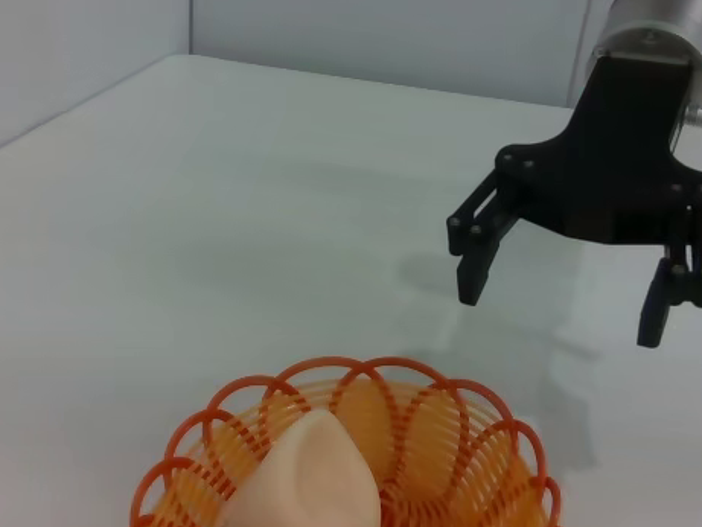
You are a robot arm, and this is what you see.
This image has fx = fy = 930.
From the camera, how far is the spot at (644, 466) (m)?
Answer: Depth: 0.419 m.
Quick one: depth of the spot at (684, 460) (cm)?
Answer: Close to 42.7 cm.
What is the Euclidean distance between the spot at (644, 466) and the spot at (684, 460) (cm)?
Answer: Somewhere around 2.1 cm.
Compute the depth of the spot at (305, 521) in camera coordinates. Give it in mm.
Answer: I'd say 302 mm.
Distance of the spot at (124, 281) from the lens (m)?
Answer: Approximately 0.522 m.
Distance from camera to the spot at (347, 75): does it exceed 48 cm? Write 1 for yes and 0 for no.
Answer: 1
